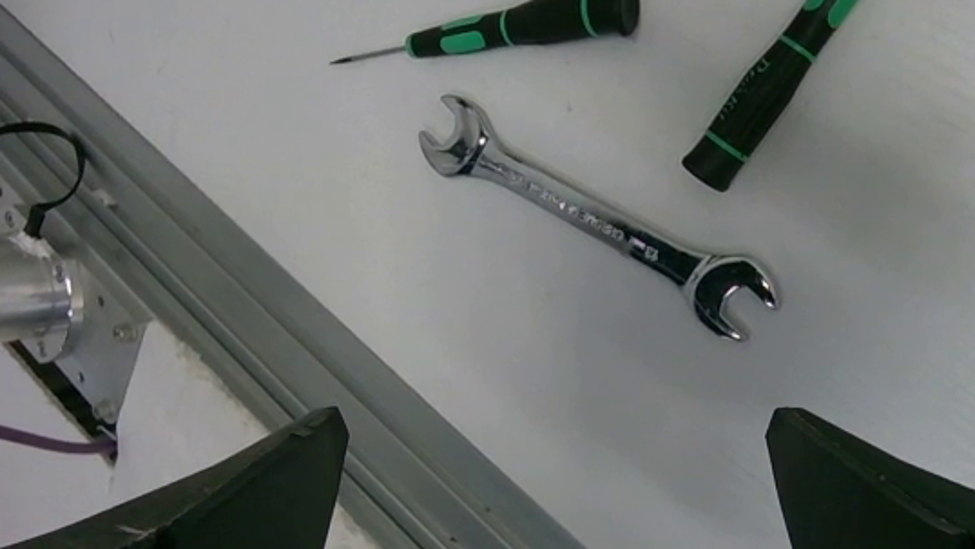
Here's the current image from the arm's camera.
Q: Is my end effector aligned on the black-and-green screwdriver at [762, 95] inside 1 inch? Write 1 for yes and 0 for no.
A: 0
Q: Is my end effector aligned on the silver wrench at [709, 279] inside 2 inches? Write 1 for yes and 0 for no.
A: 0
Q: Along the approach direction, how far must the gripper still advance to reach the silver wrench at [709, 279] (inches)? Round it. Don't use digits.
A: Three inches
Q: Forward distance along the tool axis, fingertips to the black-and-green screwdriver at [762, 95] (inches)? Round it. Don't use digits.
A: Four inches
